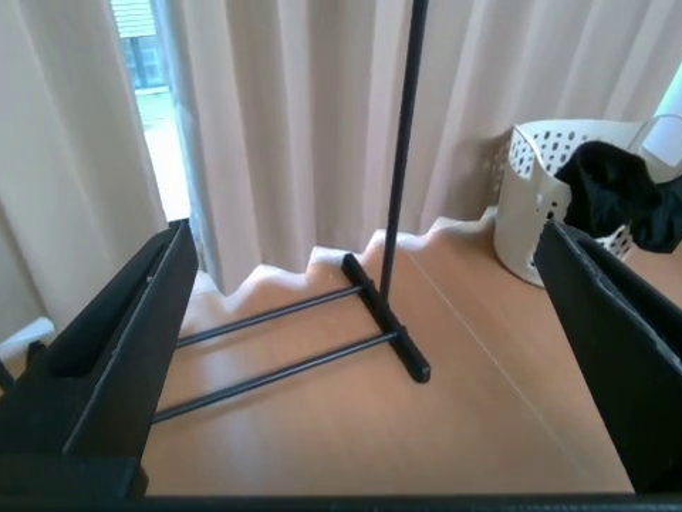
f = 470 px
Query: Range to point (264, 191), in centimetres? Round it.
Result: The depth is 104 cm.
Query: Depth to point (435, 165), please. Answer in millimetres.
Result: That's 1171 mm.
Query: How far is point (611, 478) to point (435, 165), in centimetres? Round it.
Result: 76 cm
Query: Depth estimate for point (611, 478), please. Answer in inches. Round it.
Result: Around 34 in.
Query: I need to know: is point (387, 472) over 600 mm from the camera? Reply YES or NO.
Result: YES.
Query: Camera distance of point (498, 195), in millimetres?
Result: Close to 1324 mm.
